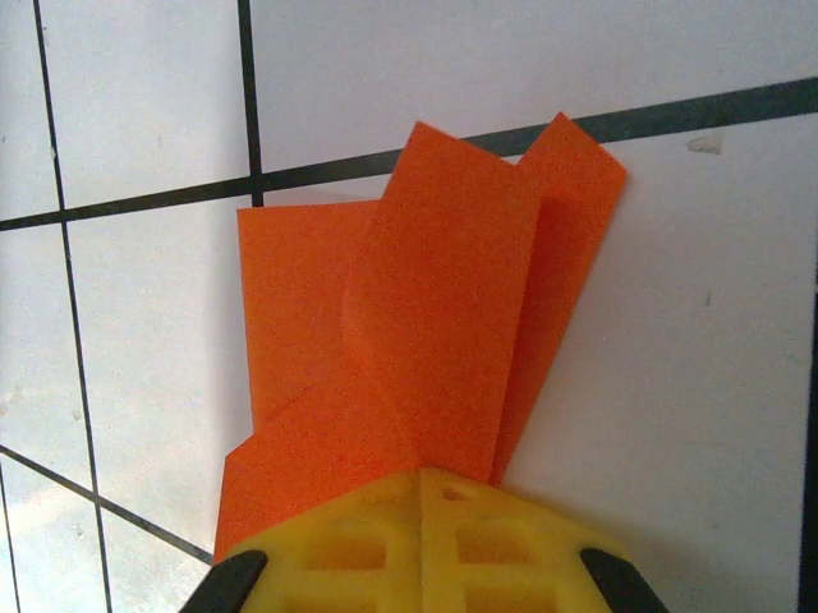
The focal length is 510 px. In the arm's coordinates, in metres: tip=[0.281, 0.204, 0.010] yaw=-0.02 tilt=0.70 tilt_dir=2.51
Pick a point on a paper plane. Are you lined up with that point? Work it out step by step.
Paper plane: at (435, 308)
Spot straight below the gripper: (426, 493)
Error right in the image ≈ 0.006 m
Error up in the image ≈ 0.035 m
Image right, in the arm's axes = (cos(yaw), sin(yaw)) = (cos(-0.02), sin(-0.02)) = (1.000, -0.020)
Image up, in the arm's axes = (-sin(yaw), cos(yaw)) = (0.020, 1.000)
Move = error right · image right + error up · image up = 0.006 · (1.000, -0.020) + 0.035 · (0.020, 1.000) = (0.007, 0.035) m
Target = tip + move = (0.281, 0.204) + (0.007, 0.035) = (0.288, 0.239) m
Length of the move = √(0.007² + 0.035²) = 0.036 m
Lined up (within 0.02 m)? 0.036 ≥ 0.02, so no
